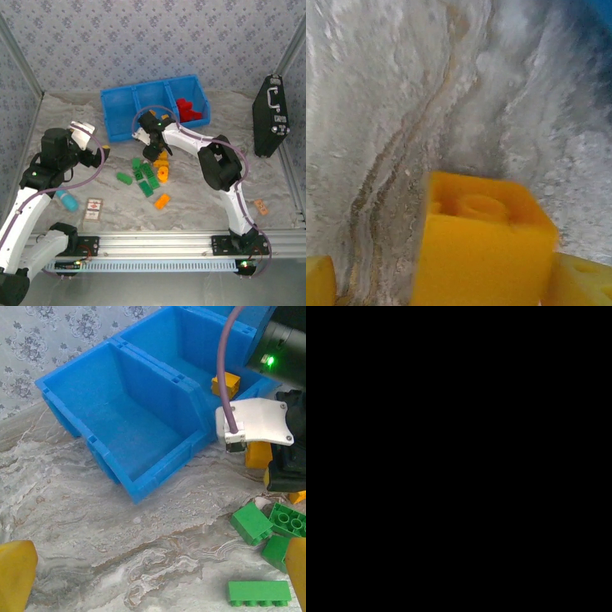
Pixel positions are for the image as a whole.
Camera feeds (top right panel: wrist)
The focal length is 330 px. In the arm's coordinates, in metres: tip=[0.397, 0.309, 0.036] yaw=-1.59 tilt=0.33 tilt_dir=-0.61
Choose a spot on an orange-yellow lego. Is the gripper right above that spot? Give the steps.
Orange-yellow lego: at (487, 264)
Going straight down, the gripper lands at: (437, 269)
Gap right in the picture ≈ 0.010 m
Gap up in the picture ≈ 0.008 m
Picture right, in the arm's axes = (cos(yaw), sin(yaw)) = (cos(-1.59), sin(-1.59)) = (-0.019, -1.000)
Picture up, in the arm's axes = (-sin(yaw), cos(yaw)) = (1.000, -0.019)
Move = gap right * picture right + gap up * picture up = 0.010 * (-0.019, -1.000) + 0.008 * (1.000, -0.019) = (0.008, -0.010) m
Target = tip + move = (0.397, 0.309) + (0.008, -0.010) = (0.405, 0.299) m
Length of the move = sqrt(0.008^2 + (-0.010)^2) = 0.013 m
Lined up (within 0.02 m)? 0.013 < 0.02, so yes
